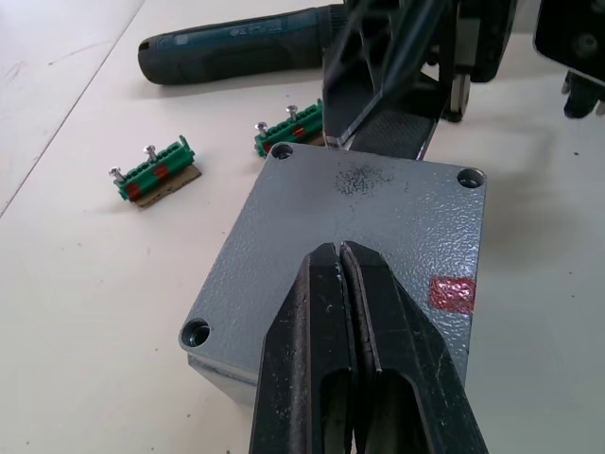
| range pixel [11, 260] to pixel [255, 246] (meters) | 0.180 |
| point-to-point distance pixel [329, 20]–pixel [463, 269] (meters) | 0.218 |
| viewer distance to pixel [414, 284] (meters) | 0.097 |
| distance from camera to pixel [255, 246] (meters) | 0.112 |
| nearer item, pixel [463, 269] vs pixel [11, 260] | pixel [463, 269] |
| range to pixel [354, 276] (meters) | 0.086 |
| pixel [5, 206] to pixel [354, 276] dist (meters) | 0.257 |
